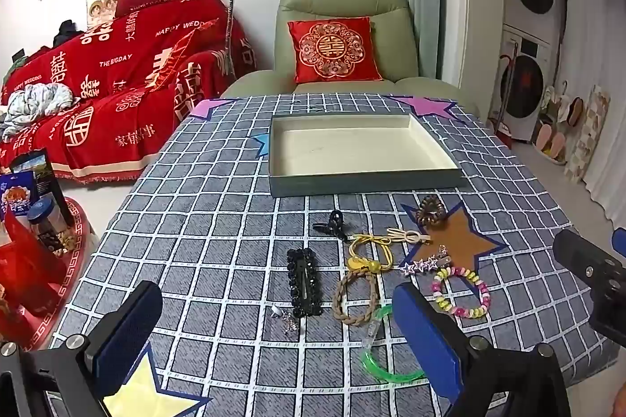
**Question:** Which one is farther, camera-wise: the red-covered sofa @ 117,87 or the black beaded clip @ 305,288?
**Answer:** The red-covered sofa is the more distant one.

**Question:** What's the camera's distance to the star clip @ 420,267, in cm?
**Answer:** It's about 26.0 cm away.

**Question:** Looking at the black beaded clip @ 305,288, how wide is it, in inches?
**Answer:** I'd put it at 1.3 in.

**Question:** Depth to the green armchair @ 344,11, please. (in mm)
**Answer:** The camera is 1156 mm from the green armchair @ 344,11.

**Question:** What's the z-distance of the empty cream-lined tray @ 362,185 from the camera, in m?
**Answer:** Around 0.358 m.

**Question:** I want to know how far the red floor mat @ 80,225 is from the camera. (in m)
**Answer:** Roughly 0.673 m.

